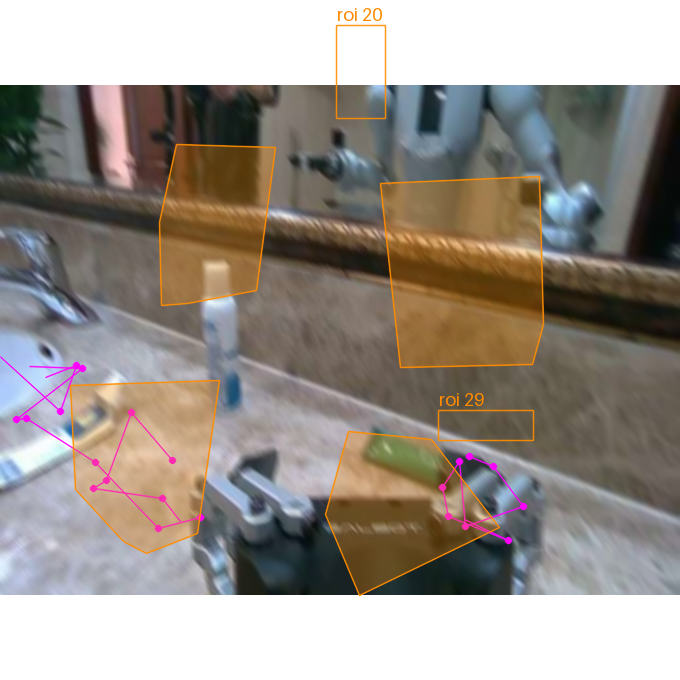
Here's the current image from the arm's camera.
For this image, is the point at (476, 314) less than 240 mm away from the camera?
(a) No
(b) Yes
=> (a)
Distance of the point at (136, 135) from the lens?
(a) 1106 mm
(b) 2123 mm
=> (b)
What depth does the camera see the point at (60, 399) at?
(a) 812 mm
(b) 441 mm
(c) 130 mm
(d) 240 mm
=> (b)
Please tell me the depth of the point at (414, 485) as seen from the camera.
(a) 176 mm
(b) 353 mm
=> (b)
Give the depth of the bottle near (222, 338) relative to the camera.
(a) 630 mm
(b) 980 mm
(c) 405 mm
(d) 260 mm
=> (c)
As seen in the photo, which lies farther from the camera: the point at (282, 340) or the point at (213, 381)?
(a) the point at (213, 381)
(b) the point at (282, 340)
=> (b)
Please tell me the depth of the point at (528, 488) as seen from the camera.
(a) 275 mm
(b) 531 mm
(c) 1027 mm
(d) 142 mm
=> (d)
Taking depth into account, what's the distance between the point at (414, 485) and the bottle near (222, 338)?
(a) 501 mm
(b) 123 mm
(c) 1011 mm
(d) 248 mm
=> (d)
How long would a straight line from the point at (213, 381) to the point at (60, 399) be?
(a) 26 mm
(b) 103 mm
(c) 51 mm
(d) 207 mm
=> (d)
